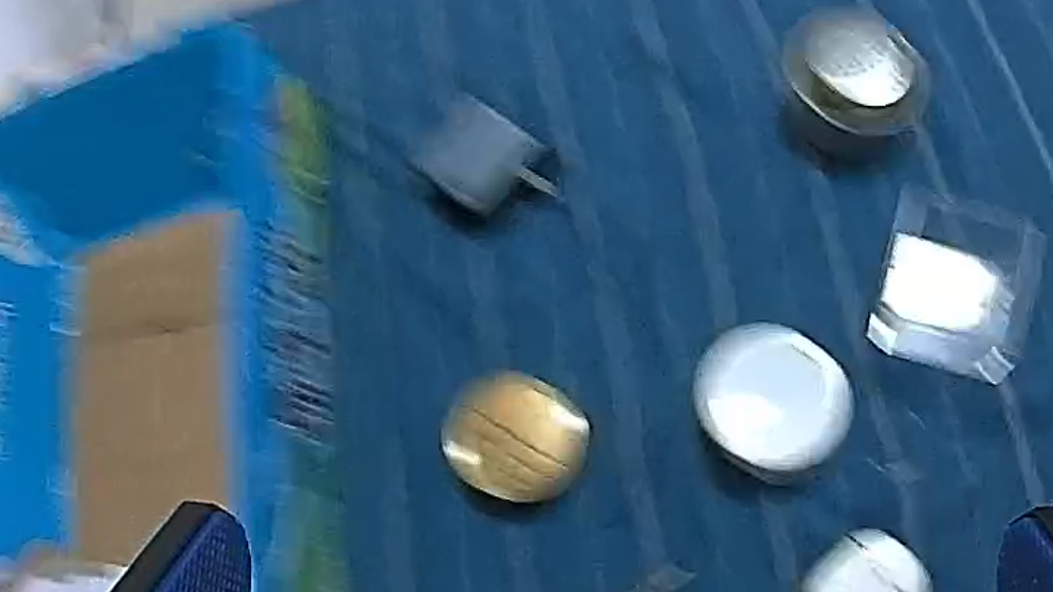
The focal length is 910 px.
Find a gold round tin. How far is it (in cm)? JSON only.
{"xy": [514, 438], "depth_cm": 43.2}
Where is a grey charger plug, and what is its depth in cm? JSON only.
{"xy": [475, 147], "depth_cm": 49.6}
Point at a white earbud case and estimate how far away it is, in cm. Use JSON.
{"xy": [867, 588], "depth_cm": 38.6}
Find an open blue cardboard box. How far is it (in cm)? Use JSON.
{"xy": [129, 343], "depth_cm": 51.5}
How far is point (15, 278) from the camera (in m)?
0.514
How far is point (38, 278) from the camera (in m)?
0.531
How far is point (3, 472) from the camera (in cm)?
46.4
